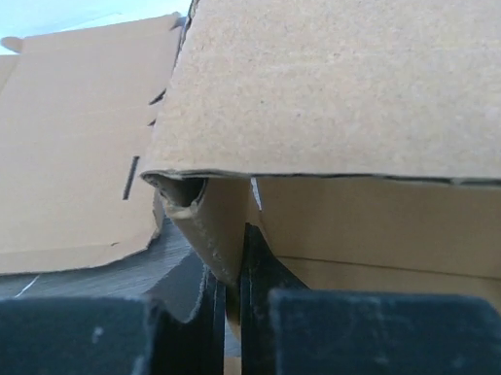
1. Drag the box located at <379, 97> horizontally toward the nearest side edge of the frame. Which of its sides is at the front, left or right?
right
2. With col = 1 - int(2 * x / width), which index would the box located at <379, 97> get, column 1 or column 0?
column 0
